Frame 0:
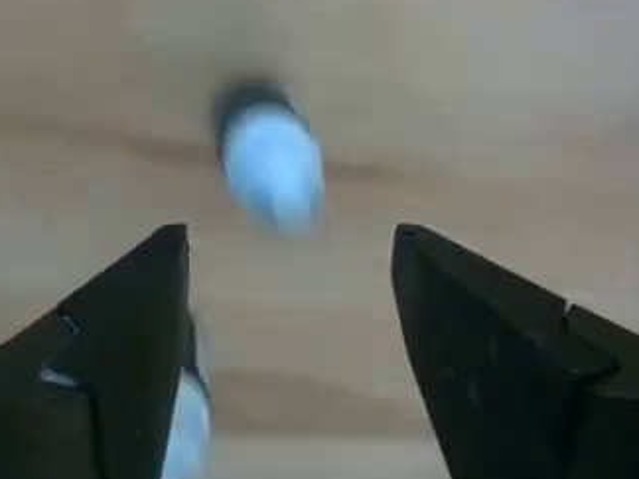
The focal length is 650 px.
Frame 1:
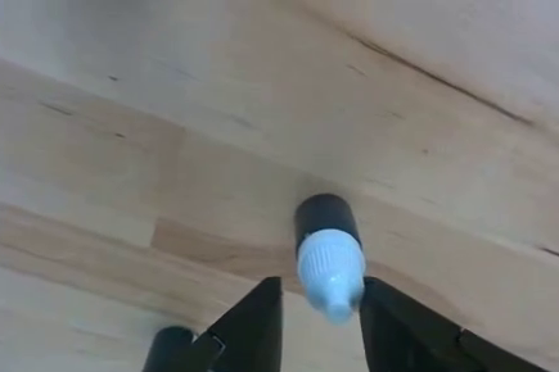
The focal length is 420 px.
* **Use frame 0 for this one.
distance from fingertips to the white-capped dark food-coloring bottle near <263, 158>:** 0.8 inches.
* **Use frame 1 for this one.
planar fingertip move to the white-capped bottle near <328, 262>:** Left by 0.1 inches and up by 0.5 inches.
